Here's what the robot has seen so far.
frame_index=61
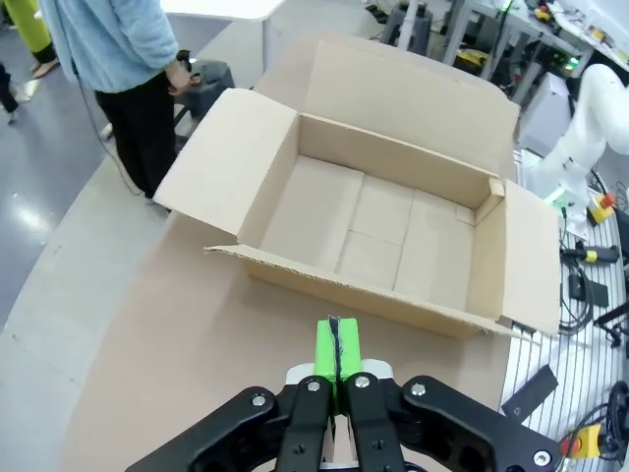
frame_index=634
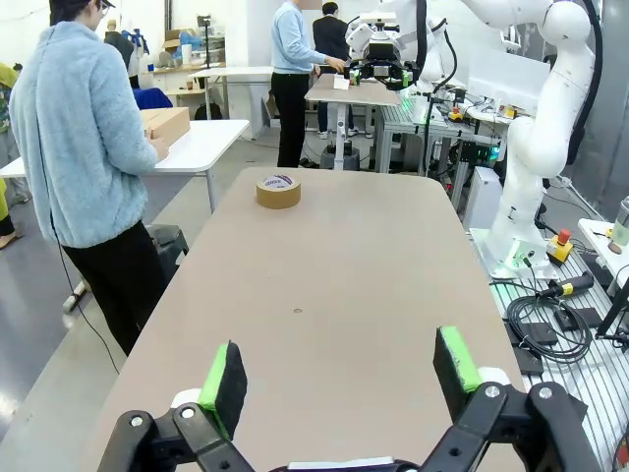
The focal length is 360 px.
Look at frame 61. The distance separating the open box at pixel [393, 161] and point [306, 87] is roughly 29.6 centimetres.
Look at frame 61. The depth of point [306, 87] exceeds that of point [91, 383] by 31.6 centimetres.
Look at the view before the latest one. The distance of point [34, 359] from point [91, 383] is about 123.0 centimetres.
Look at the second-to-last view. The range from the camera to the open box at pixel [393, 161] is 58.3 centimetres.
